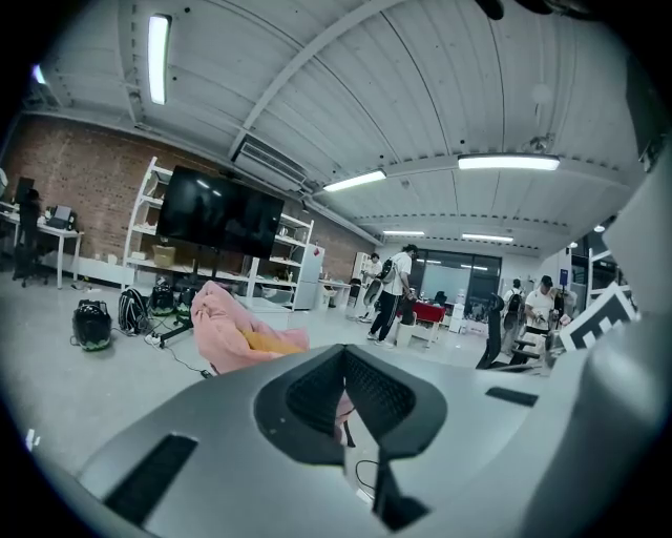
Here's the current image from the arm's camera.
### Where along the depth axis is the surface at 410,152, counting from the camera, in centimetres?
approx. 185 cm

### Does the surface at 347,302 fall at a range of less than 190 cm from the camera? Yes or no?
no

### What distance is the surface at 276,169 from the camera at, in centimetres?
approx. 246 cm

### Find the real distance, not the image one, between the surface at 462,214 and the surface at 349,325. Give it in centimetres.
approx. 348 cm

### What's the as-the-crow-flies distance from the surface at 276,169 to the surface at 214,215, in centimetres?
approx. 171 cm

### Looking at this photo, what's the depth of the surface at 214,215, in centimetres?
approx. 127 cm

